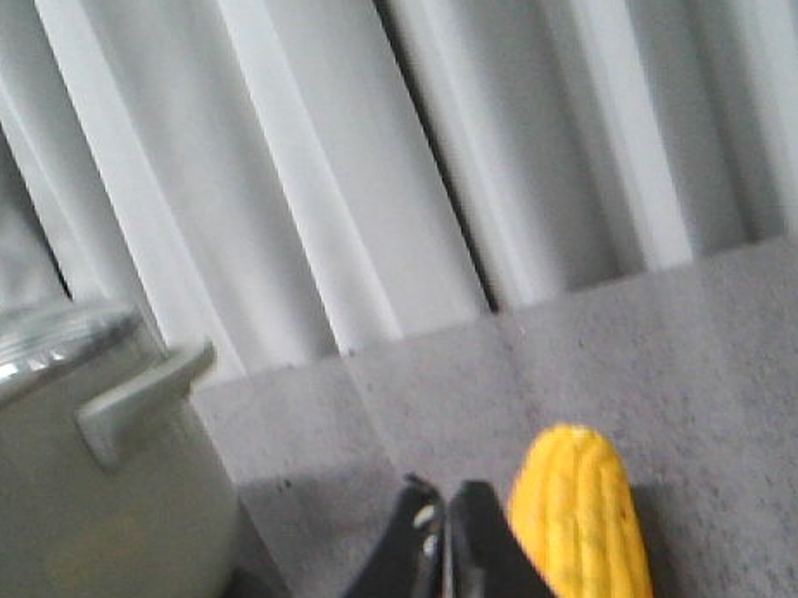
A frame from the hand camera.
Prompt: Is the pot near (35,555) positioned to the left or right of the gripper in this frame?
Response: left

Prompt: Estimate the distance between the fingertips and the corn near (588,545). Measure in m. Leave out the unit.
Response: 0.157

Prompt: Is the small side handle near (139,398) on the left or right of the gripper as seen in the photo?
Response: left

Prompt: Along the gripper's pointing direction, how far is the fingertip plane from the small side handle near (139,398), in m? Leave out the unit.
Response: 0.200

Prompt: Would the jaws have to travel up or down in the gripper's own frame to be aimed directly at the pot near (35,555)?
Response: down

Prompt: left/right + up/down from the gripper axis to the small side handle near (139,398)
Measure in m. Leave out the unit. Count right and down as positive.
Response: [-0.115, 0.076]

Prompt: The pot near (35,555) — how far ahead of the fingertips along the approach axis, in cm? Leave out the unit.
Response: 16.2

